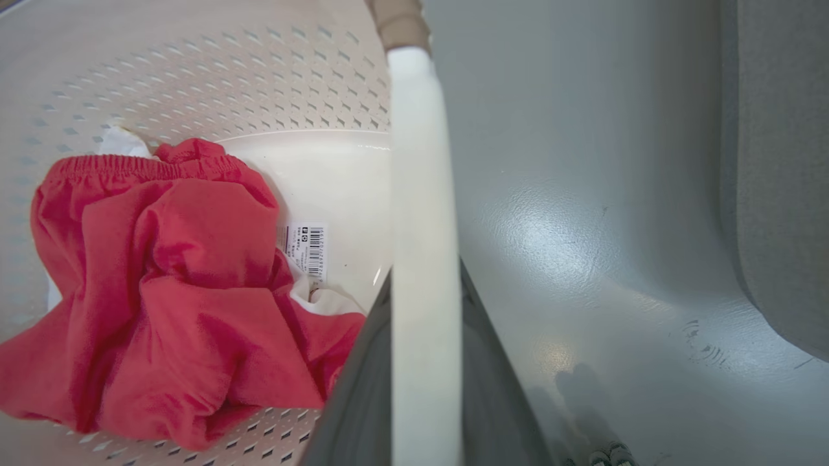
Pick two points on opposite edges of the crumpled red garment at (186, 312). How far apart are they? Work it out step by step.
Actual size ≈ 16.4 cm
Edges: (158, 439), (223, 149)
Apparent size = √((223 - 158)² + (439 - 149)²) = 297 px
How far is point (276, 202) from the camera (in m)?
0.218
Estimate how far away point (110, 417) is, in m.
0.144
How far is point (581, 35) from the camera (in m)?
0.200
